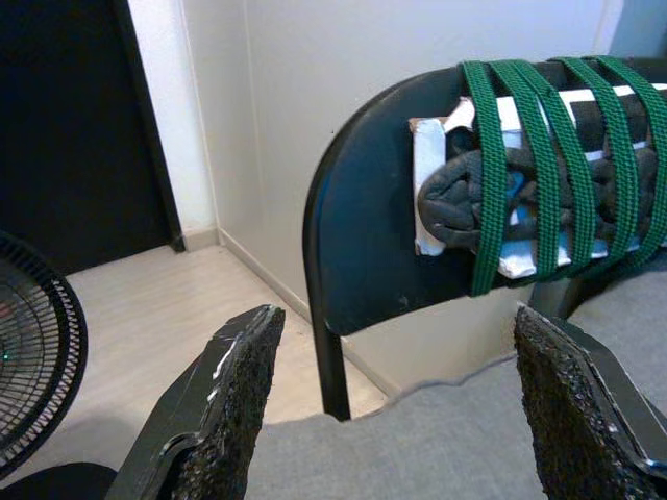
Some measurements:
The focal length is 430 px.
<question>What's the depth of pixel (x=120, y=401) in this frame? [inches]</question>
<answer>36.9</answer>
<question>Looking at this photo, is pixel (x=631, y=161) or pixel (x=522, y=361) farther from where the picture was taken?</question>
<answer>pixel (x=631, y=161)</answer>
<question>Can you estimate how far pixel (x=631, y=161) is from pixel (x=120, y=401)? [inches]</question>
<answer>40.2</answer>
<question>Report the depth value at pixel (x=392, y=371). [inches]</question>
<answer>32.8</answer>
